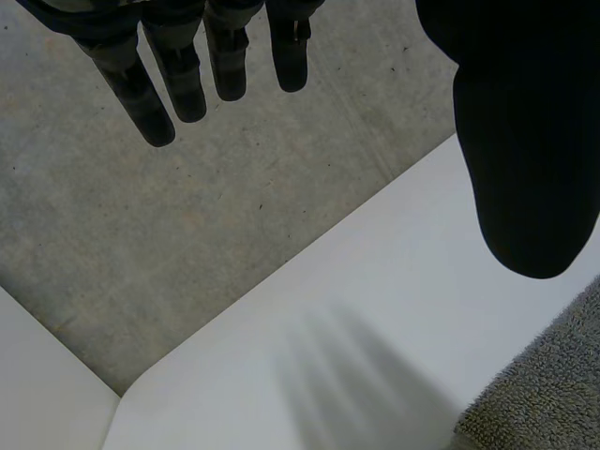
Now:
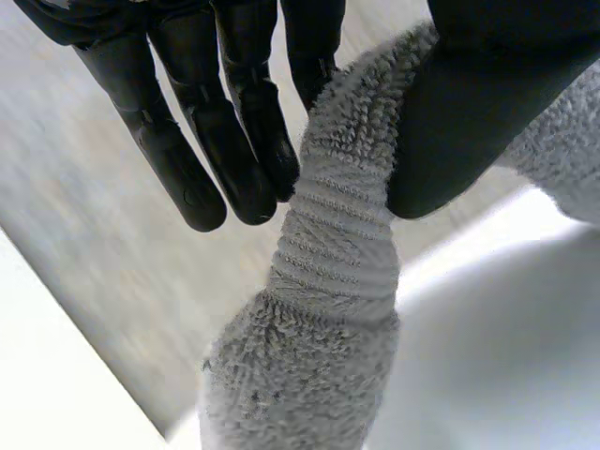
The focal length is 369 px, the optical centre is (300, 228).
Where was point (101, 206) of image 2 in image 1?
[25, 175]
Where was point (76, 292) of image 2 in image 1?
[8, 265]
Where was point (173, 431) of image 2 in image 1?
[128, 389]
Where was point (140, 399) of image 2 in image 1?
[91, 364]
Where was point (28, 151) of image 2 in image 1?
out of view
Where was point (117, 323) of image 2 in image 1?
[58, 293]
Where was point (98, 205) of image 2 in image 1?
[21, 174]
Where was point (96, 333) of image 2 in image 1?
[36, 304]
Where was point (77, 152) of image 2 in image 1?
out of view
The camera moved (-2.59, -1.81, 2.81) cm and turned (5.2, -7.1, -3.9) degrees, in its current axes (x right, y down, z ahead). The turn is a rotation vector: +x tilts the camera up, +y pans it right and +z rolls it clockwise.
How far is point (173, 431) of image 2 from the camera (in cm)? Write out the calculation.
In image 1: (128, 389)
Lens distortion: small
Without the rotation = (128, 389) rotated by (-5.2, 7.1, 3.9) degrees = (164, 410)
Parallax in y = 410 - 431 = -21 px
Pixels from centre = 410 - 228 = 182 px
Depth = (focal length * move down - pixels from centre * move ahead) / parallax = (369 * (-1.81) - 182 * 2.81) / (-21) = (-667.89 - 511.42) / (-21) = -1179.31 / (-21) = 56.2 cm
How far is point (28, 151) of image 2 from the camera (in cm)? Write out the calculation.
In image 1: out of view, so can't triangulate
Depth by eye: about 51.6 cm
